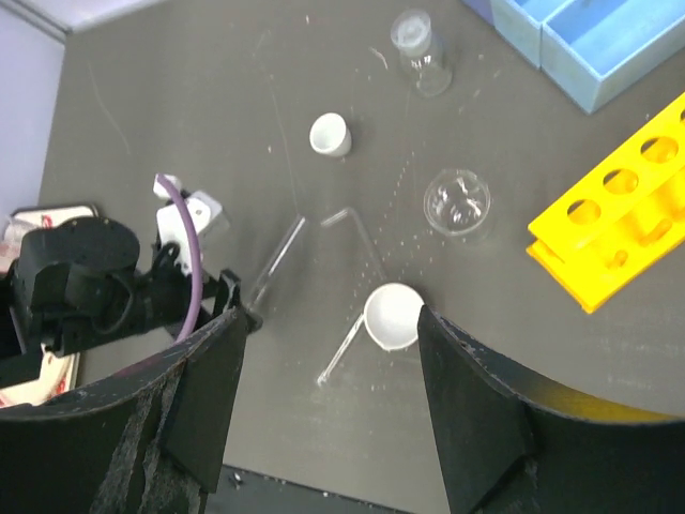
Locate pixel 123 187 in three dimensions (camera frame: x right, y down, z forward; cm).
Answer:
(-35.3, -11.7, 67.2)

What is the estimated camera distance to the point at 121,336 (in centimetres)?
36.1

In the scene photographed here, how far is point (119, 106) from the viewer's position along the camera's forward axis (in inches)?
28.08

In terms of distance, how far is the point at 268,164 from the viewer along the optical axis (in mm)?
553

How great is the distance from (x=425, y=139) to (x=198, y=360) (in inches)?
16.46

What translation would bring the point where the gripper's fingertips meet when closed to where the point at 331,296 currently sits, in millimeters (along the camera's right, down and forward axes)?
(-9, 21, 333)

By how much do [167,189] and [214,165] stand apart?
0.24 m

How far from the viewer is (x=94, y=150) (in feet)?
2.37

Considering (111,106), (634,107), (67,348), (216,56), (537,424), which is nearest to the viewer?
(537,424)

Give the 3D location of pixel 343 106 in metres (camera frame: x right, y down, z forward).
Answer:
(0.001, -0.190, 0.518)

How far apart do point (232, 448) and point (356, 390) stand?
0.595 ft

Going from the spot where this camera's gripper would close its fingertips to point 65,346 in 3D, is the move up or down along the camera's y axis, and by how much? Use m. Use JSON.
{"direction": "down", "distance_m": 0.047}

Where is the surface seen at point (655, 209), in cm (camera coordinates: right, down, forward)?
(25.7, -4.2, 34.1)

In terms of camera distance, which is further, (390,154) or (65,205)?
(65,205)

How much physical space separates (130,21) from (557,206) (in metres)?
0.79

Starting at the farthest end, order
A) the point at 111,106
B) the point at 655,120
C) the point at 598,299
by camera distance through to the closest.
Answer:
the point at 111,106 → the point at 598,299 → the point at 655,120

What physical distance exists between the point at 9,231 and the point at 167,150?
1.153ft

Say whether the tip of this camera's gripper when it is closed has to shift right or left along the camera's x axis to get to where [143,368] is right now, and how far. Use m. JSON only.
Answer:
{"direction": "left", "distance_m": 0.039}

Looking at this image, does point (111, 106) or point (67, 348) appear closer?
point (67, 348)

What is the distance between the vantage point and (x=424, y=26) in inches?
15.32

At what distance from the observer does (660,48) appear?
0.34 metres

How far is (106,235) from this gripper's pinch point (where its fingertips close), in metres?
0.23

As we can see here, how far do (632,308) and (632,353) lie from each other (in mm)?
38

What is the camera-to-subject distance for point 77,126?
0.76m

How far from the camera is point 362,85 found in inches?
20.10

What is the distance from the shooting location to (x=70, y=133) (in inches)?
30.06
